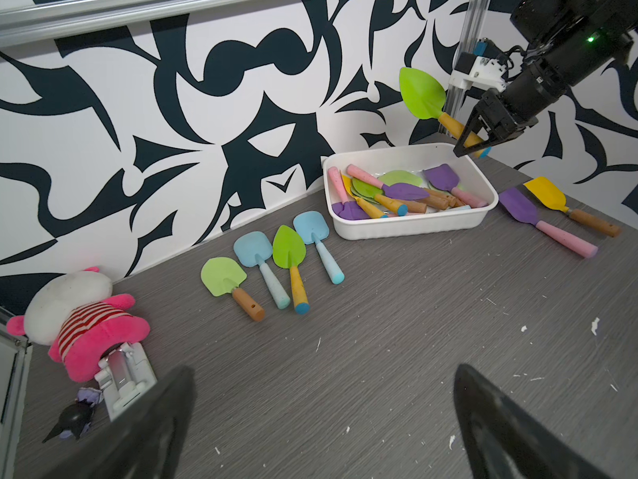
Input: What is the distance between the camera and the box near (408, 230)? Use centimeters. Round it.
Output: 57 centimeters
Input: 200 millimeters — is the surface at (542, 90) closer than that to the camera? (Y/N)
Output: N
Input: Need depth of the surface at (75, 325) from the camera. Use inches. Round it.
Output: 16 inches
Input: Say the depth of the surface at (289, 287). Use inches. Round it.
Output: 20 inches
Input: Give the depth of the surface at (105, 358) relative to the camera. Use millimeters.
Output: 428 millimeters
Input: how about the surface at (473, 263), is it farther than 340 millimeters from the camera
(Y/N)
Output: Y
